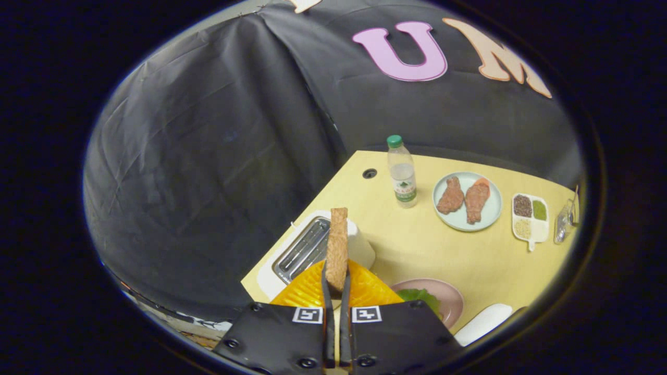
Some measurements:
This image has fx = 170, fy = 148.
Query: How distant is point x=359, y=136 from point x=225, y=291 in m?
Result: 1.212 meters
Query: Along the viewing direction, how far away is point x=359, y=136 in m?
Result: 0.728 meters
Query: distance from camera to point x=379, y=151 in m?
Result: 0.724 meters
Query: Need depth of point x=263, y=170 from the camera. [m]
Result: 0.664 meters
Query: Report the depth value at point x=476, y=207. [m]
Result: 0.327 meters
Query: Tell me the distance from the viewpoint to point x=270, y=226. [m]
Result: 0.749 meters
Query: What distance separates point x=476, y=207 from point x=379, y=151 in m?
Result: 0.500 meters
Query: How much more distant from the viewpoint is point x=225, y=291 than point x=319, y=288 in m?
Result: 0.574 meters
